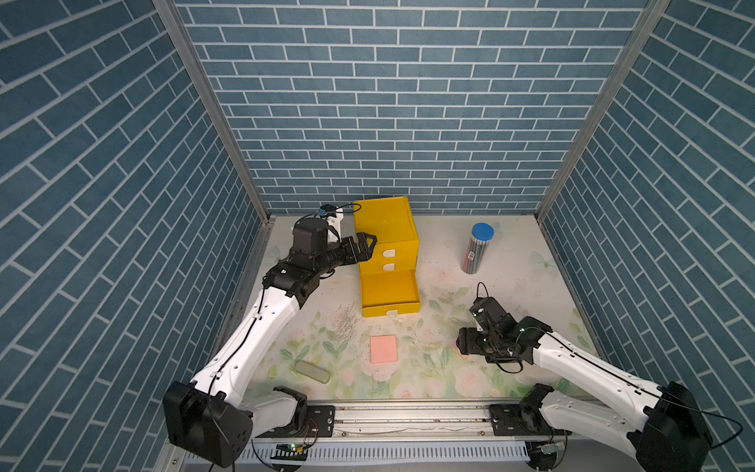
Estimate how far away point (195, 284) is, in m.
0.831
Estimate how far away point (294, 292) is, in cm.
50.6
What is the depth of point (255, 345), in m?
0.445
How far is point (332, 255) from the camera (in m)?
0.634
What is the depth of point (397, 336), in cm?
90.0
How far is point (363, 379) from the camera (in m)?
0.825
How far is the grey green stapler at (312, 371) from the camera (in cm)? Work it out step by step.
Actual span: about 11.1 cm
Endpoints: (295, 364), (330, 378)
Apparent span = sqrt((330 - 295)^2 + (378 - 364)^2) = 38 px
Focal length: about 290 px
Depth = focal length * actual span / apparent span = 290 * 11.1 / 38 = 84.7 cm
